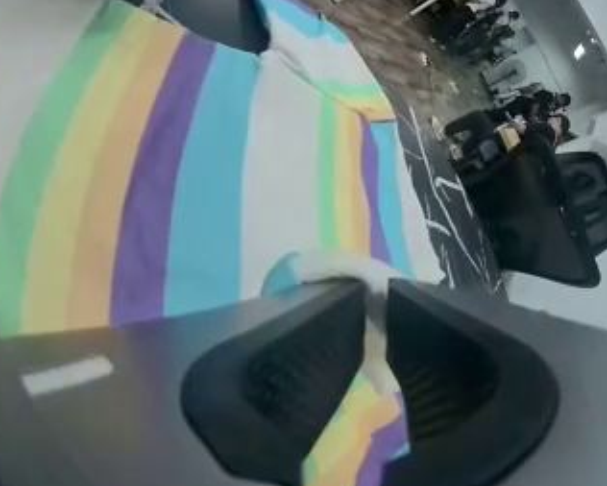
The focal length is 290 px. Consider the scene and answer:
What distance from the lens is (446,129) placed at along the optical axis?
235.7 cm

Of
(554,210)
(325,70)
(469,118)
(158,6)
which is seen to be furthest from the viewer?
(469,118)

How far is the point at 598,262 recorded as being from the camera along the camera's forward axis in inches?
38.75

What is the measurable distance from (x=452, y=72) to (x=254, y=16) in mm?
4732

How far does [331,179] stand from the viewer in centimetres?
21.6

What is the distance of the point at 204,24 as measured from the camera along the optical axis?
0.545 feet

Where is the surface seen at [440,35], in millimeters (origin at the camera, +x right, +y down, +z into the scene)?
(2064, -3136, 3331)

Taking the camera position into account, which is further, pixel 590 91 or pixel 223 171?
pixel 590 91

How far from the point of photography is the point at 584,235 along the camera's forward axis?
59.4 cm

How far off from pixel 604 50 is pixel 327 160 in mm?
4052

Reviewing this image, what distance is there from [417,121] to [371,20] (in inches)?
100.60

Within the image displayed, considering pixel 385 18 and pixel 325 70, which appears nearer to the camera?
pixel 325 70

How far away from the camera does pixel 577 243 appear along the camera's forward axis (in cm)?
62.0

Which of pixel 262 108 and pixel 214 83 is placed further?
pixel 262 108

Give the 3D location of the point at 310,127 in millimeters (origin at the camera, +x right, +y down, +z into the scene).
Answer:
(3, -85, 207)

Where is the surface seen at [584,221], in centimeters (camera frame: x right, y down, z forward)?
(76.6, 0.8, 59.0)

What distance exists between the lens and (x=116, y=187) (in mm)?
125

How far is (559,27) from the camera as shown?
7.218 feet

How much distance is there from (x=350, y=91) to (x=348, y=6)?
7.816ft

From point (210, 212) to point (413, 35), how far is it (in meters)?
3.938

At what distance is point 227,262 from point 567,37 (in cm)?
492.3

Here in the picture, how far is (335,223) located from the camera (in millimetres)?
211

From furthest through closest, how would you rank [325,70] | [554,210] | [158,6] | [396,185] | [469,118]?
[469,118] → [554,210] → [396,185] → [325,70] → [158,6]
